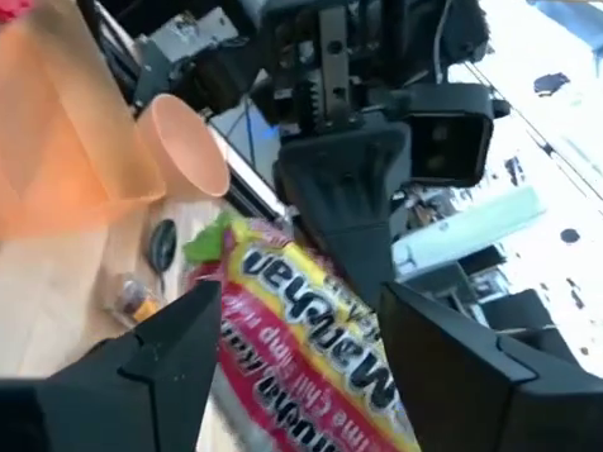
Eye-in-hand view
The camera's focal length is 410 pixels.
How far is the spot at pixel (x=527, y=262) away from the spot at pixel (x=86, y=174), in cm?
425.4
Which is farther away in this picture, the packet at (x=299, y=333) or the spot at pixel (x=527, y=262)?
spot at pixel (x=527, y=262)
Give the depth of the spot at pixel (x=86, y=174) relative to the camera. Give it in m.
0.428
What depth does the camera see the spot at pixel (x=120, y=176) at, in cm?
44.0
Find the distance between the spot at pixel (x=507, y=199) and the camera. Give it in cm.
413.0
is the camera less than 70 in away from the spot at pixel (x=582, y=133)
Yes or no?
No
